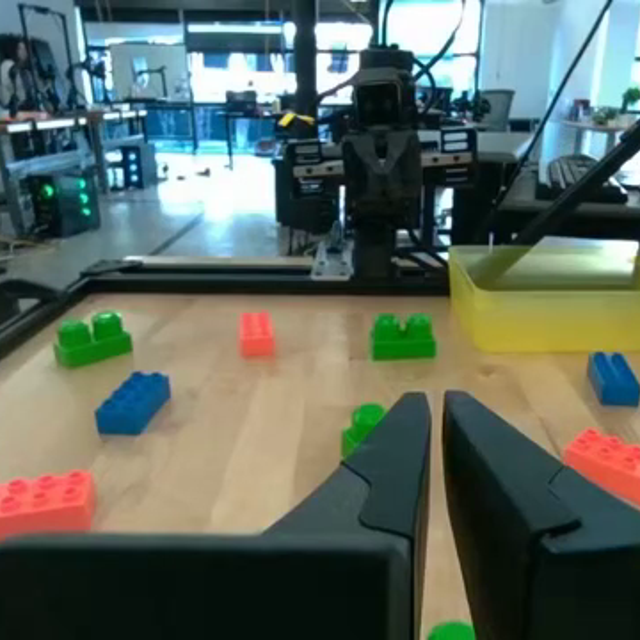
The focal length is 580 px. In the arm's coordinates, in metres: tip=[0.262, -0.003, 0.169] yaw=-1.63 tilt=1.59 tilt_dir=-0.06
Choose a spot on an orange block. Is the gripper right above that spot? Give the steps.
Orange block: at (630, 472)
Going straight down, the gripper lands: below the image
Error right in the image ≈ 0.150 m
Error up in the image ≈ 0.221 m
Image right, in the arm's axes = (cos(yaw), sin(yaw)) = (cos(-1.63), sin(-1.63)) = (-0.059, -0.998)
Image up, in the arm's axes = (-sin(yaw), cos(yaw)) = (0.998, -0.059)
Move = error right × image right + error up × image up = 0.150 × (-0.059, -0.998) + 0.221 × (0.998, -0.059) = (0.212, -0.163) m
Target = tip + move = (0.262, -0.003) + (0.212, -0.163) = (0.474, -0.166) m
Length of the move = √(0.212² + (-0.163)²) = 0.267 m
Lined up (within 0.02 m)? 0.267 ≥ 0.02, so no
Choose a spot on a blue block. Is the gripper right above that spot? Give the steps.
Blue block: at (136, 400)
Going straight down, the gripper lands: below the image
Error right in the image ≈ -0.198 m
Error up in the image ≈ 0.300 m
Image right, in the arm's axes = (cos(yaw), sin(yaw)) = (cos(-1.63), sin(-1.63)) = (-0.059, -0.998)
Image up, in the arm's axes = (-sin(yaw), cos(yaw)) = (0.998, -0.059)
Move = error right × image right + error up × image up = -0.198 × (-0.059, -0.998) + 0.300 × (0.998, -0.059) = (0.311, 0.180) m
Target = tip + move = (0.262, -0.003) + (0.311, 0.180) = (0.573, 0.177) m
Length of the move = √(0.311² + 0.180²) = 0.359 m
Lined up (within 0.02 m)? 0.359 ≥ 0.02, so no
